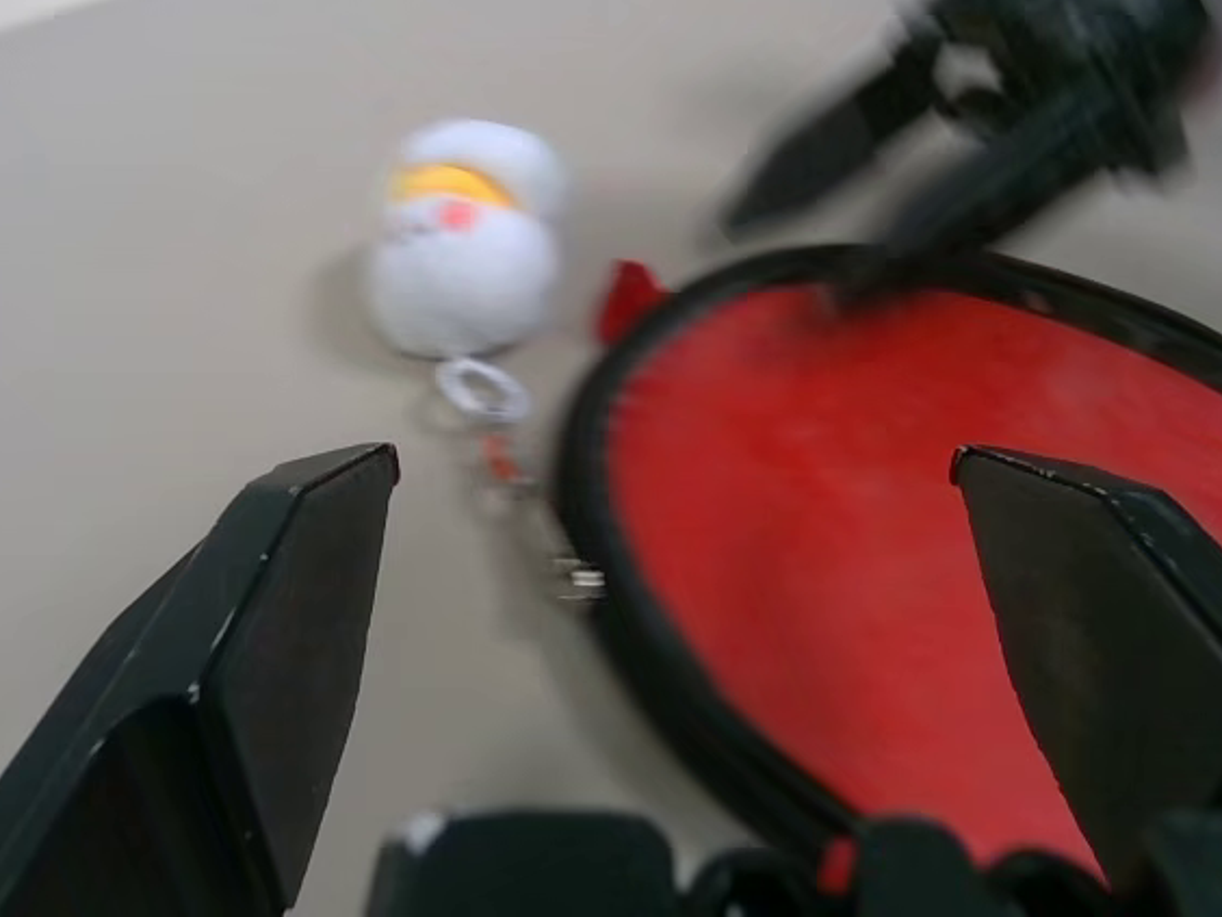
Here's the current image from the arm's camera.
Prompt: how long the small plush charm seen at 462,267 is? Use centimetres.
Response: 6.5 centimetres

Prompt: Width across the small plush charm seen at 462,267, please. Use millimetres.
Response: 46 millimetres

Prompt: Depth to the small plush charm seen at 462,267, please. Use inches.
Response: 8.1 inches

